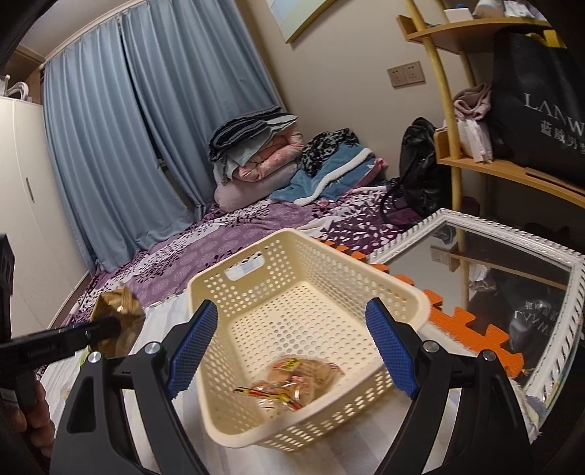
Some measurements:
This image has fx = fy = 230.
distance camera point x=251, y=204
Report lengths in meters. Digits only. 1.344
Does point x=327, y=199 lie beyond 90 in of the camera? Nope
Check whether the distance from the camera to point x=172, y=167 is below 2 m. Yep
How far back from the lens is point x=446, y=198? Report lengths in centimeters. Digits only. 55.0
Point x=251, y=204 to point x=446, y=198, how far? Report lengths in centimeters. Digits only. 106.8
